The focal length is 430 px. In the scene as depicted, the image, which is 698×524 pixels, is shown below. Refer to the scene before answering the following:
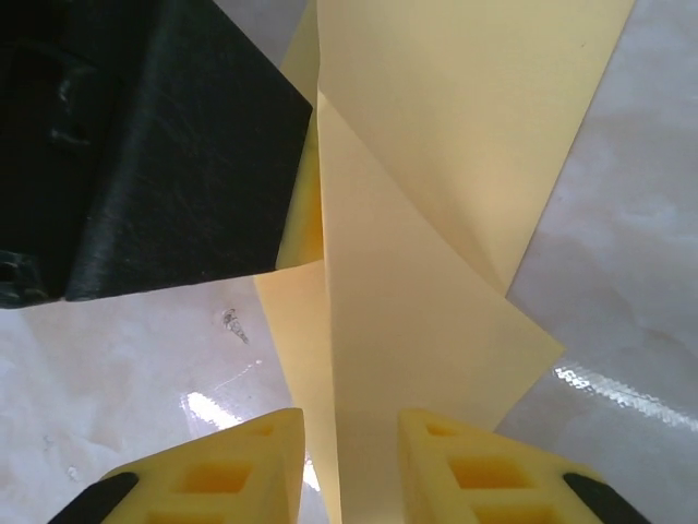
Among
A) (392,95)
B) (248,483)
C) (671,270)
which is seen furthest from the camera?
(392,95)

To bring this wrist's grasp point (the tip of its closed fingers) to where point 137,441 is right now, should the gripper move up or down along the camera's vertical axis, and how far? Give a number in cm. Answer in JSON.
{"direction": "down", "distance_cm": 2.4}

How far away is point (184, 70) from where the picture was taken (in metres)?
0.068

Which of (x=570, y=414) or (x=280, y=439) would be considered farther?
(x=570, y=414)

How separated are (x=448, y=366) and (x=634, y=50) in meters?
0.102

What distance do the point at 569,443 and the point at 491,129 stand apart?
0.089 metres

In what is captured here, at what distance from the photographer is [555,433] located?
11.3 centimetres

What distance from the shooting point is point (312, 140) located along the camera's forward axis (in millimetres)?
87

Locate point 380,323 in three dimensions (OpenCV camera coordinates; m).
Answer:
(0.009, 0.016, 0.121)

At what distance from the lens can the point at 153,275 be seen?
0.225 feet

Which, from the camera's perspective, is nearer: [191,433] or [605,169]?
[605,169]

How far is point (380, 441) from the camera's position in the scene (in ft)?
0.401

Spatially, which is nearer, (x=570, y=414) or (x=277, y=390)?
(x=570, y=414)

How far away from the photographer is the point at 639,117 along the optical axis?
116 mm

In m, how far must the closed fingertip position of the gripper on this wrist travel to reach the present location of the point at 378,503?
0.044

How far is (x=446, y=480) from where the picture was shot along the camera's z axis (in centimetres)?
6.2

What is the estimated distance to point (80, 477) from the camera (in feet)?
0.491

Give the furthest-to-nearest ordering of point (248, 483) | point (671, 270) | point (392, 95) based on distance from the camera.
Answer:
point (392, 95) > point (671, 270) > point (248, 483)

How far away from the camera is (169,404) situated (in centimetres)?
14.3

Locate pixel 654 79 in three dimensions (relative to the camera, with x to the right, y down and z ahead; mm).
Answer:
(84, -51, 116)

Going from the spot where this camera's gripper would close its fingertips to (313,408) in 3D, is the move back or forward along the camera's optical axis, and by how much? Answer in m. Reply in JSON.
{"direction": "forward", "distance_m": 0.037}

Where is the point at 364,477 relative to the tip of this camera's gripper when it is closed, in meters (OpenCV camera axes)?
(0.004, 0.025, 0.029)

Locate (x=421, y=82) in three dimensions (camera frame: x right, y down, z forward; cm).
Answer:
(2.2, -5.7, 13.2)

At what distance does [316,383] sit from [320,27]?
116mm

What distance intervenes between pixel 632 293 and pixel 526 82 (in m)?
0.066

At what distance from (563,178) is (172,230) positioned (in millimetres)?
103
